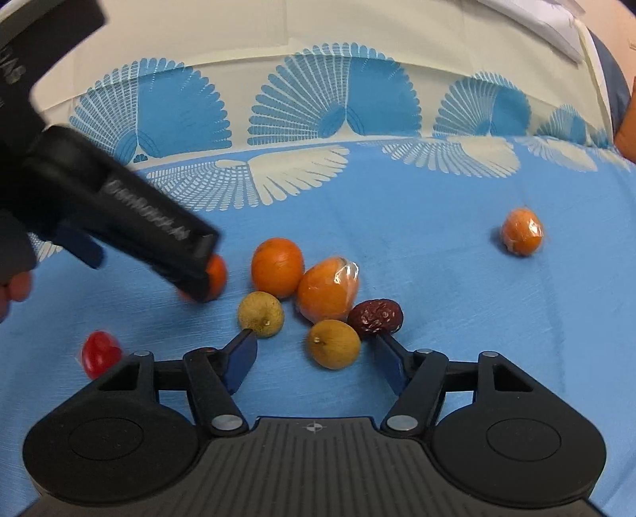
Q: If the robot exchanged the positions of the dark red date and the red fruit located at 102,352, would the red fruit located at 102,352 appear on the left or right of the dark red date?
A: right
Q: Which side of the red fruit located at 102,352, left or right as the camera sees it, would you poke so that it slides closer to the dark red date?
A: left
